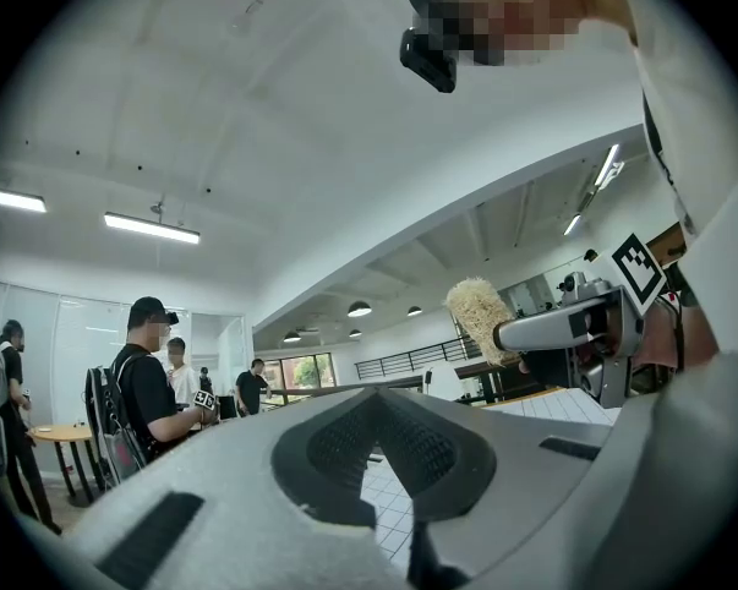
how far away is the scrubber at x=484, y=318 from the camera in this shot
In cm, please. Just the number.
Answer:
15.2
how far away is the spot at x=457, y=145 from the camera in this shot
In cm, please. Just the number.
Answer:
126.1
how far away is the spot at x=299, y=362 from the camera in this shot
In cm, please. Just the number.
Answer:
710.5
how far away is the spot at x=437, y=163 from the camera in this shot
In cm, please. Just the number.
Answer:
136.0
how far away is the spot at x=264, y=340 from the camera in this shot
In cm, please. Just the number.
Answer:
565.9
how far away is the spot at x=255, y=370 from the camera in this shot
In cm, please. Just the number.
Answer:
271.3
